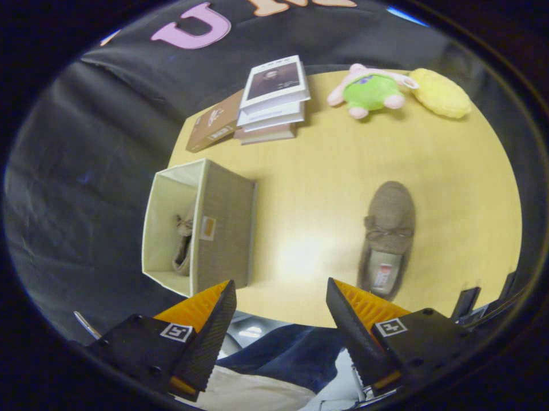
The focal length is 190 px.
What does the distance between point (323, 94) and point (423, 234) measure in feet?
1.68

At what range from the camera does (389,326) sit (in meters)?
0.06

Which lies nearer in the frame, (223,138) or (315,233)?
(315,233)

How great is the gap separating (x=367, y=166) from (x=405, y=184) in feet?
0.30

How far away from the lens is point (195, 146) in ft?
1.90

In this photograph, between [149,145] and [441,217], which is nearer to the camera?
[441,217]

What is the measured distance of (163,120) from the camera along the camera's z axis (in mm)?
775

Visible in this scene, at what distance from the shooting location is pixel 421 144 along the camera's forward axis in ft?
1.00

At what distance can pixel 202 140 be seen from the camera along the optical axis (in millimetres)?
547

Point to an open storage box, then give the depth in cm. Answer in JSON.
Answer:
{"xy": [223, 228], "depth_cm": 33.9}

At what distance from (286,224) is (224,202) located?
0.14 metres

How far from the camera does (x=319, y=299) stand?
1.035 feet

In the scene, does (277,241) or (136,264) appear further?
(136,264)

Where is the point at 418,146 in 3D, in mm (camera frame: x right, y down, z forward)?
(320, -158, 310)

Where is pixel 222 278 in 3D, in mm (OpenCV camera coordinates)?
(-99, 157, 320)

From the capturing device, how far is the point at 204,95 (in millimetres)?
755

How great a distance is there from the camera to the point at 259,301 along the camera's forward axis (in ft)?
1.22

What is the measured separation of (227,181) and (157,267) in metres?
0.30
